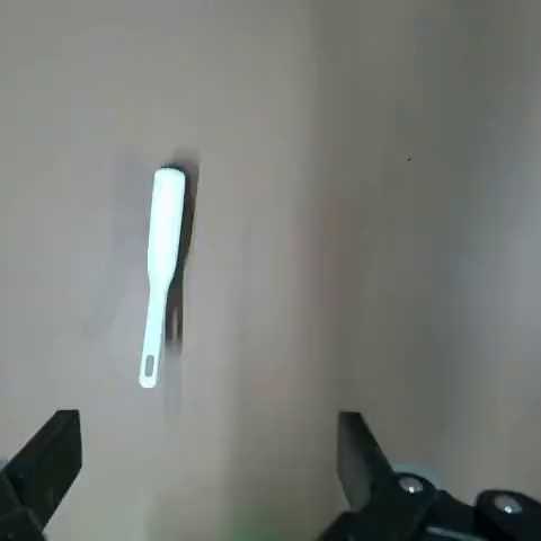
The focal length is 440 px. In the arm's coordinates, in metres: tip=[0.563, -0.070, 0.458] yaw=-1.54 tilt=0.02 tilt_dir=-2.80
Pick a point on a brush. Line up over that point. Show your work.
Brush: pixel (160, 265)
Going straight down, the gripper lands at: (232, 263)
Gap right in the picture ~ -0.092 m
Gap up in the picture ~ 0.003 m
Picture right, in the arm's axes = (cos(yaw), sin(yaw)) = (cos(-1.54), sin(-1.54)) = (0.031, -1.000)
Picture up, in the arm's axes = (-sin(yaw), cos(yaw)) = (1.000, 0.031)
Move = gap right * picture right + gap up * picture up = -0.092 * (0.031, -1.000) + 0.003 * (1.000, 0.031) = (0.000, 0.092) m
Goal = tip + move = (0.563, -0.070) + (0.000, 0.092) = (0.563, 0.022) m
Length of the move = sqrt(0.000**2 + 0.092**2) = 0.092 m
Lined up before the move (within 0.02 m)? 0.092 >= 0.02, so no
